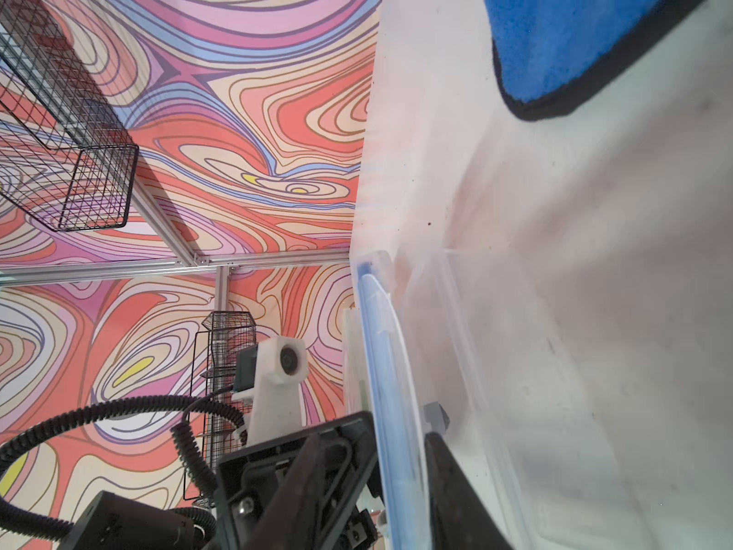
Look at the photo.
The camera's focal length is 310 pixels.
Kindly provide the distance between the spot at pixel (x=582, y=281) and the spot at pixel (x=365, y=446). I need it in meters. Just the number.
0.115
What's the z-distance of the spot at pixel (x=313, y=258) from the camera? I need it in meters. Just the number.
0.941
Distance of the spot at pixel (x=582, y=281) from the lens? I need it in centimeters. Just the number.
11.8
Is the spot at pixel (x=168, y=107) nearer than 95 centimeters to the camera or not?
yep
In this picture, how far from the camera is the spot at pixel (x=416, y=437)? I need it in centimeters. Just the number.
10.9
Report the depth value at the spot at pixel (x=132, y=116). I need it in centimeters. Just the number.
51.8
